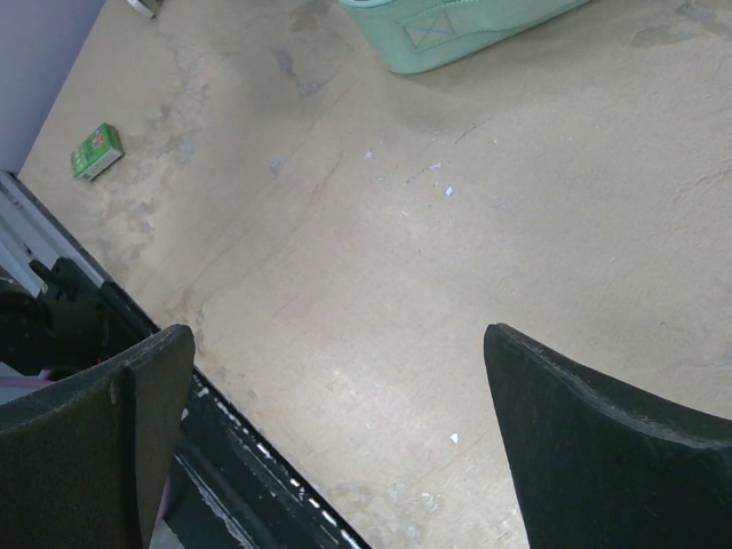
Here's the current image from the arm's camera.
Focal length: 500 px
Q1. Say which is nearer to the lens: point (332, 454) or point (663, 444).
A1. point (663, 444)

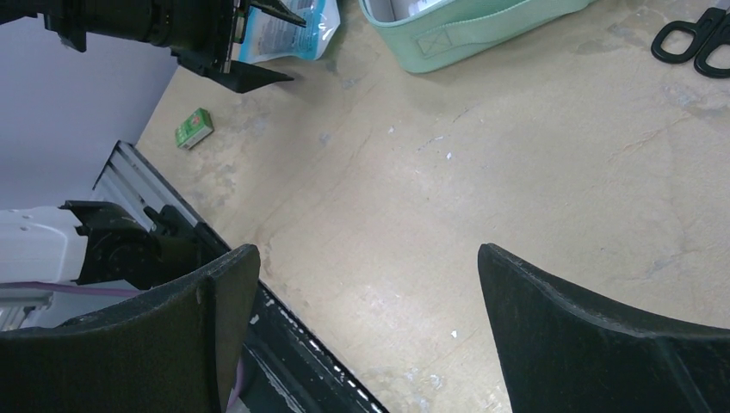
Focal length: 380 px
Q2. Say which is nearer to the lens: point (388, 350) or point (208, 116).
A2. point (388, 350)

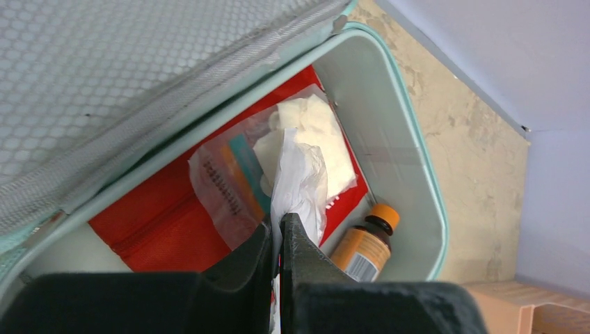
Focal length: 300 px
Q3. Say which is nearer to the lens: point (260, 152) or point (164, 269).
A3. point (164, 269)

